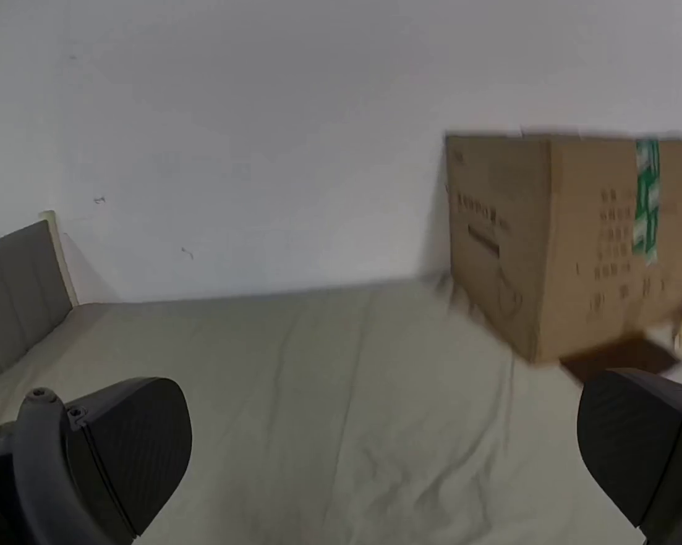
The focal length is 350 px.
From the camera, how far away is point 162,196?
1.106 m

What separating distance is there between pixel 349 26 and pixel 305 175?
50.6 centimetres

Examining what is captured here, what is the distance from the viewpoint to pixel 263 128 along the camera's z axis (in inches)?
40.84

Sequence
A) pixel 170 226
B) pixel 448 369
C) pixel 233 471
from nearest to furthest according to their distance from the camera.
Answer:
pixel 233 471, pixel 448 369, pixel 170 226

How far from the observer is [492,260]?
0.837 meters

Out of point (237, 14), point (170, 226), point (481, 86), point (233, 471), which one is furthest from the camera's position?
point (170, 226)

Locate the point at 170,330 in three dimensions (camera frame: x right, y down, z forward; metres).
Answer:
(-0.524, 0.194, 1.017)

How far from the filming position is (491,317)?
0.886m

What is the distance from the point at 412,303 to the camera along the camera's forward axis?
104.3cm

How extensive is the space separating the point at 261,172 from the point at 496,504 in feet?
3.468

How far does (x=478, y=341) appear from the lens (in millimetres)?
812

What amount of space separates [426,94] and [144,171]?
0.995 m

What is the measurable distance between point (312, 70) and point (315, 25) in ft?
0.501

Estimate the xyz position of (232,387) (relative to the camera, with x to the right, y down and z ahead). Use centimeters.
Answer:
(-24.6, 26.3, 76.1)

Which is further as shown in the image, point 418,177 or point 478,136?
point 418,177

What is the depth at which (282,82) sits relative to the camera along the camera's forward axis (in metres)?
0.984

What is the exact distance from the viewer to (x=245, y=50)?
93.9 centimetres

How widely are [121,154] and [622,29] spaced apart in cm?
205.9

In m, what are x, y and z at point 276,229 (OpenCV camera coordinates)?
(-0.218, -0.139, 1.162)

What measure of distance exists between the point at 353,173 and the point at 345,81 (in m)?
0.301

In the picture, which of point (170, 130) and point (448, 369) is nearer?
point (448, 369)

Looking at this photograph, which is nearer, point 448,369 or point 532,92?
point 448,369

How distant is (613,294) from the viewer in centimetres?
61.1
